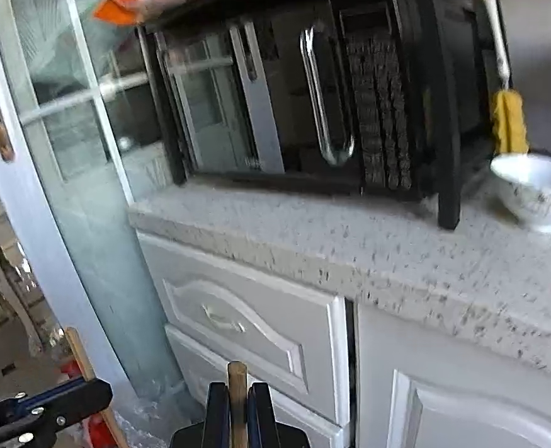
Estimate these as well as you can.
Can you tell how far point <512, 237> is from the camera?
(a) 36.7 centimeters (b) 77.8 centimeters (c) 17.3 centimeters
a
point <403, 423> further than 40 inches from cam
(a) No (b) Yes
a
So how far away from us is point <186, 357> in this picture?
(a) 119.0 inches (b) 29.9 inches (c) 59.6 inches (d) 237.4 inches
b
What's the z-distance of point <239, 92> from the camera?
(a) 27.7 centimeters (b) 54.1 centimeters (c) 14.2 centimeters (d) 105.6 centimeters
b
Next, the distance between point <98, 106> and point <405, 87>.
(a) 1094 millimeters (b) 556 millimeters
b
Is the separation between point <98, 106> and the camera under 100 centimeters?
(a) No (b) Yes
b
